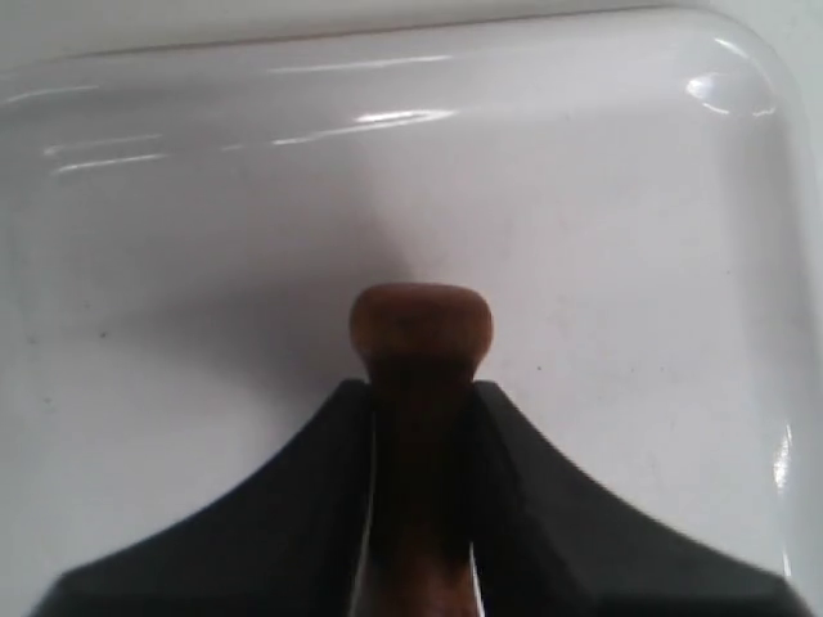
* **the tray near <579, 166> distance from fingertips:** 8.3 cm.
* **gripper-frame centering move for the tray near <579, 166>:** 4.1 cm right, then 4.5 cm up.
